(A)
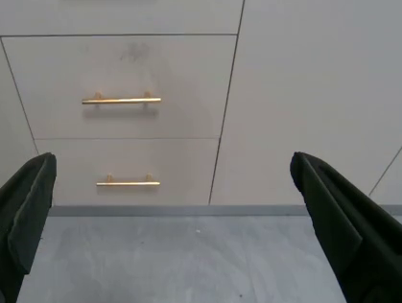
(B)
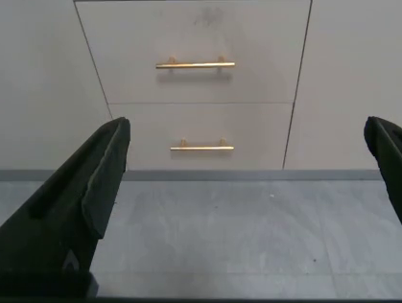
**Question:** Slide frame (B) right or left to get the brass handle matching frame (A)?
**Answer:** Left

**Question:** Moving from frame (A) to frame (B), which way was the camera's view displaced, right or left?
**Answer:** Left

